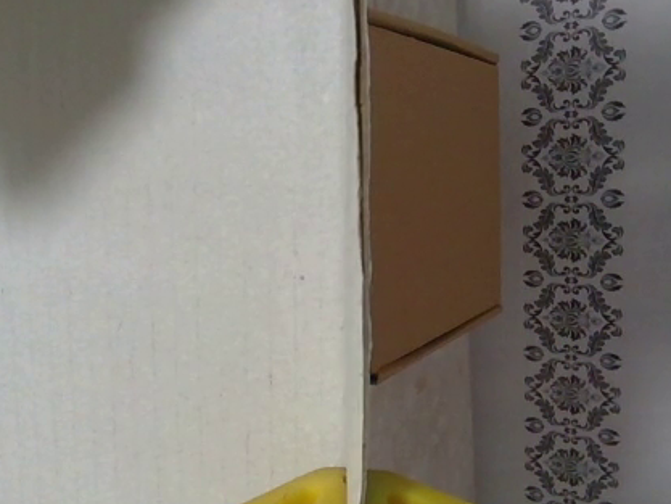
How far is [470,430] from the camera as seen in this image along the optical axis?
19.39 inches

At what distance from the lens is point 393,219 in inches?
10.77

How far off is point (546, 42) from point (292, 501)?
434mm

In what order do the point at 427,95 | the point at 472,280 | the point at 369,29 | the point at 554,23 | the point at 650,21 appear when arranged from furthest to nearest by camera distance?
the point at 554,23
the point at 650,21
the point at 472,280
the point at 427,95
the point at 369,29

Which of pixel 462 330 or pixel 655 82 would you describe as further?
pixel 655 82

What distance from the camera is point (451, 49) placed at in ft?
1.046

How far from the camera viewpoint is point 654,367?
1.448ft

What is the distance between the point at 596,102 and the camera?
1.425 feet

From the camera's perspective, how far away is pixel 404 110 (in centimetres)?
27.8

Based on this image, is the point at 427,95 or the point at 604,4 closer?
the point at 427,95

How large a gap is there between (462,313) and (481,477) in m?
0.248

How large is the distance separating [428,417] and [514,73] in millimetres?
253

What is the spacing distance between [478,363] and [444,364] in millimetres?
71

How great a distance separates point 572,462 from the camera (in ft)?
1.590

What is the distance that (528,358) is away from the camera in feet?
1.605

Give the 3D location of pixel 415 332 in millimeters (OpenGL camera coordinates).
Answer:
(38, -38, -295)

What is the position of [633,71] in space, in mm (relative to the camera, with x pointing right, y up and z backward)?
(198, 120, -419)

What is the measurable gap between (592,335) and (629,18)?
22.0 cm

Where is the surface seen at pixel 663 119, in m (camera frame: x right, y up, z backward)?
(0.217, 0.087, -0.414)

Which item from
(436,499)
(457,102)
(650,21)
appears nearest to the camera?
(436,499)

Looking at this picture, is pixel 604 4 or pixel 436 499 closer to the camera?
pixel 436 499

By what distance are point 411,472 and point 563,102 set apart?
27.5 centimetres

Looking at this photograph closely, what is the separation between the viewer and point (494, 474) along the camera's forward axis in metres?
0.519
